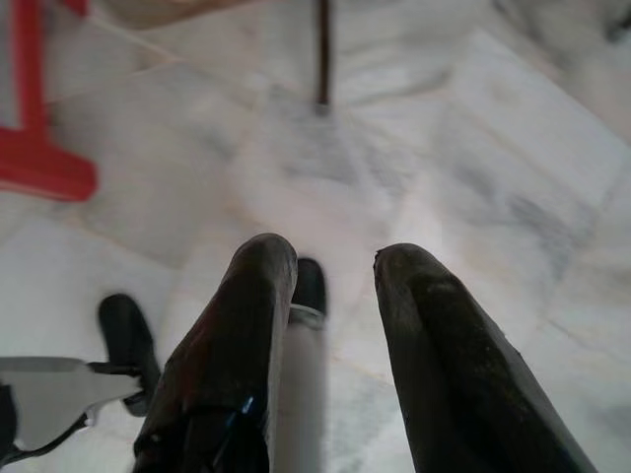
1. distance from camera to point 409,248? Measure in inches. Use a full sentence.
From the lens, point 409,248 is about 3.8 in away.
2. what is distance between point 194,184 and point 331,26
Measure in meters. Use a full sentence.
As the crow flies, point 194,184 to point 331,26 is 0.315 m.
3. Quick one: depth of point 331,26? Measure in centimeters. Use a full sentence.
Relative to the camera, point 331,26 sits at a depth of 49.7 cm.
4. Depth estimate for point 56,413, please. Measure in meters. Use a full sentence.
Point 56,413 appears at a camera distance of 0.380 m.
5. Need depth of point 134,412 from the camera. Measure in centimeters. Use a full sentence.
Point 134,412 sits 59.1 cm from the camera.
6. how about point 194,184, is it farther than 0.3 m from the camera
yes
